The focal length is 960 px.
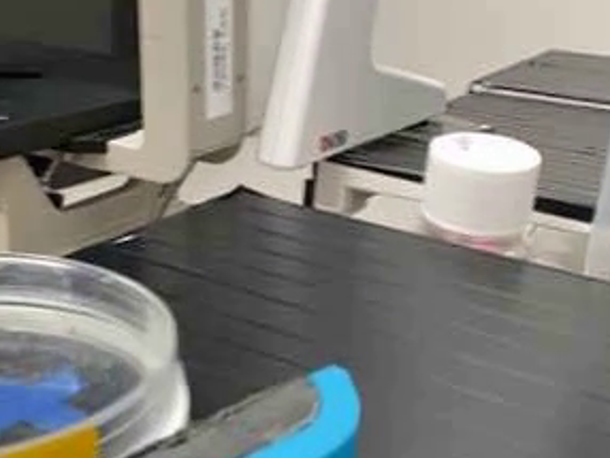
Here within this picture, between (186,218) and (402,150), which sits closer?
(186,218)

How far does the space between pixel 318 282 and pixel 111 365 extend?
0.086m

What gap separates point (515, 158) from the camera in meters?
0.313

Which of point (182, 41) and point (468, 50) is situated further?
point (468, 50)

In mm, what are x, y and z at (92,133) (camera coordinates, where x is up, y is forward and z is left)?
(35, 361, 78)

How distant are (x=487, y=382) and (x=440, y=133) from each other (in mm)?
250

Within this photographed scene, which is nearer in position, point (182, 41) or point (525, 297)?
point (525, 297)

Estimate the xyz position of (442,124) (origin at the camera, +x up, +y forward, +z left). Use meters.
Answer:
(0.050, 0.463, -0.066)

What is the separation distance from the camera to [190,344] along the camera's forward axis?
22.2cm

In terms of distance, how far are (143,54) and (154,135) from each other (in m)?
0.028

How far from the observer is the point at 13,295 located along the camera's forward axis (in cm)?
20.9

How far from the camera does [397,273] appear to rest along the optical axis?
0.880ft

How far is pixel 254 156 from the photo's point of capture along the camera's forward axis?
37.0cm

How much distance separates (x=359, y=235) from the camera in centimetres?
29.5

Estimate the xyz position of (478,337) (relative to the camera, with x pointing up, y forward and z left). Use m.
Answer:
(-0.027, 0.233, -0.043)

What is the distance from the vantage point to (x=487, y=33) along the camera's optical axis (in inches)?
42.06

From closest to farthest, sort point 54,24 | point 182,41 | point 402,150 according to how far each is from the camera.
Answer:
point 182,41
point 402,150
point 54,24

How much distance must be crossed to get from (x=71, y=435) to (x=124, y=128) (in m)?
0.231

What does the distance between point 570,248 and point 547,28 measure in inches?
29.48

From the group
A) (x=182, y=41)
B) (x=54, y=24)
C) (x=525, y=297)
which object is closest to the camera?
(x=525, y=297)

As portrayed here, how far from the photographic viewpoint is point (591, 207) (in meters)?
0.356

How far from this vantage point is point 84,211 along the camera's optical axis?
37.5 centimetres
